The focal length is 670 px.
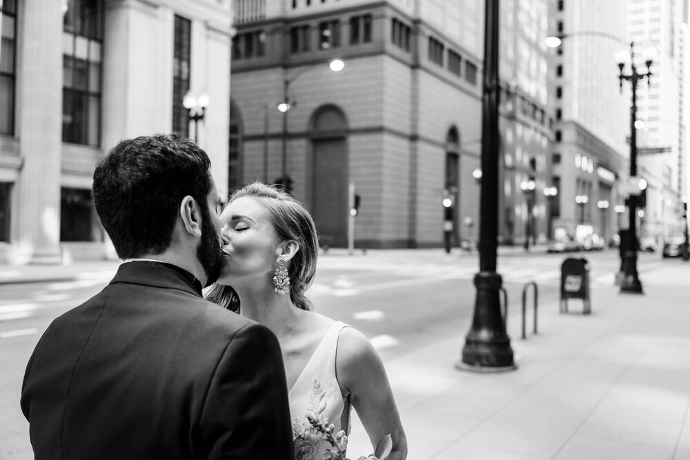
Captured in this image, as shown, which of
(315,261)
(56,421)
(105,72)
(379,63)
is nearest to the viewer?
(56,421)

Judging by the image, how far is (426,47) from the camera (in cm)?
5938

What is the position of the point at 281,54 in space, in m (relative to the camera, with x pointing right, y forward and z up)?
(-5.52, 58.31, 15.23)

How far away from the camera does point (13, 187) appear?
27.6m

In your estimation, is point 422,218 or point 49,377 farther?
point 422,218

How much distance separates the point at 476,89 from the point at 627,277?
173 feet

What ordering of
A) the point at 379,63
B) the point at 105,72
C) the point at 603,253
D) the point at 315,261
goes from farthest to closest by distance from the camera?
the point at 603,253
the point at 379,63
the point at 105,72
the point at 315,261

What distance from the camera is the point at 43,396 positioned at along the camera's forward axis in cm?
168

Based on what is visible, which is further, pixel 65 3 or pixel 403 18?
pixel 403 18

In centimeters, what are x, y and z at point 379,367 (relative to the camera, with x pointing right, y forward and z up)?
(13, 255, -52)

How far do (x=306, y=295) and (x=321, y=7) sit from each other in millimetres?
56756

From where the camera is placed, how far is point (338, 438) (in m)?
2.14

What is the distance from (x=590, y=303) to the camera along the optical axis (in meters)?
17.4

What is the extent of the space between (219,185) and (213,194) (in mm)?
34589

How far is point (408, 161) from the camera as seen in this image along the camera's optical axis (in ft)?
191

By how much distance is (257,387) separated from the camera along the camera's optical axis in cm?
145

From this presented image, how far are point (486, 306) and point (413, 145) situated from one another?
50371 millimetres

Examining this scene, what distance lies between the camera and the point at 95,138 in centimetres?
3206

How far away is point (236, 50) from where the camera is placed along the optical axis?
62.0 m

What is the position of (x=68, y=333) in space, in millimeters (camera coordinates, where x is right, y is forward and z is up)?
(-689, 1679, -258)

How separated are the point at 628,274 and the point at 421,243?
38838mm

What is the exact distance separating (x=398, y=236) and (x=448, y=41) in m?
20.2

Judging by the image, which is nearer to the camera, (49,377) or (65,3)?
(49,377)
